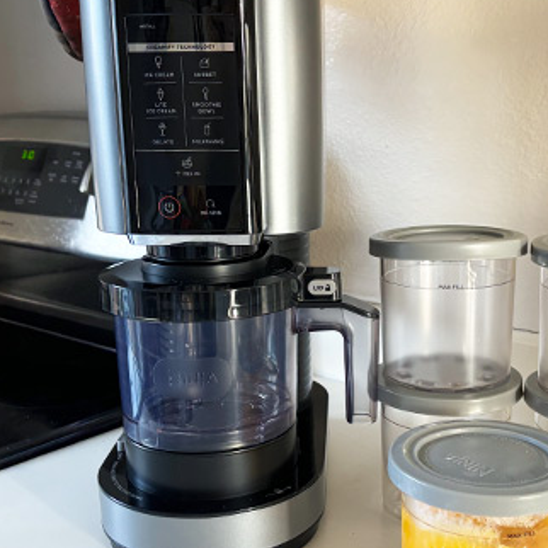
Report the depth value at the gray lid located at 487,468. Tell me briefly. Close to 60.7cm.
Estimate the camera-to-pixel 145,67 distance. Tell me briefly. I'd estimate 62.6cm.
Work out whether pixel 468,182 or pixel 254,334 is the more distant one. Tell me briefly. Pixel 468,182.
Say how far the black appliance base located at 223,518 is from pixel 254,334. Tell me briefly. I'd say 12.1cm.
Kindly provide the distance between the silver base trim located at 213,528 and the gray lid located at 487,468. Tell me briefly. ~17.2cm
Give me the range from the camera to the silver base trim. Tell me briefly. About 65.7cm.
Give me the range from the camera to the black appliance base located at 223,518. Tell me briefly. Estimated at 65.7cm.
